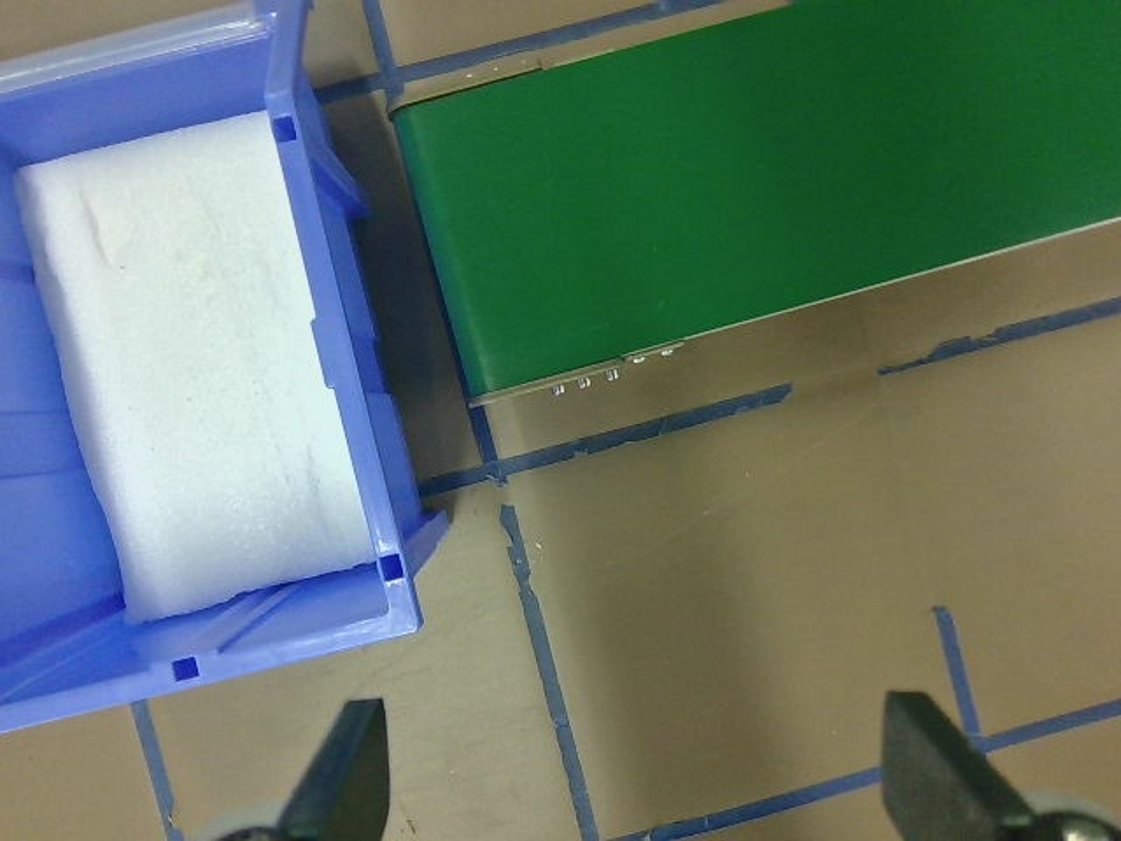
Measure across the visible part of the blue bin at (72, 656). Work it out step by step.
Physical size ≈ 31.4 cm
Edge pixels: (86, 45), (235, 676)
Apparent size = sqrt((235 - 86)^2 + (676 - 45)^2) = 648 px
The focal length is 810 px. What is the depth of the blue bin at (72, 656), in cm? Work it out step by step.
Depth = focal length * physical size / apparent size = 810 * 31.4 / 648 = 39.2 cm
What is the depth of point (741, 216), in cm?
41.7
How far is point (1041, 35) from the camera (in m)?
0.418
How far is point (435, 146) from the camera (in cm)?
41.4
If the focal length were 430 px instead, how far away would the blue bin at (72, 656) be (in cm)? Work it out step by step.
Depth = focal length * physical size / apparent size = 430 * 31.4 / 648 = 20.8 cm
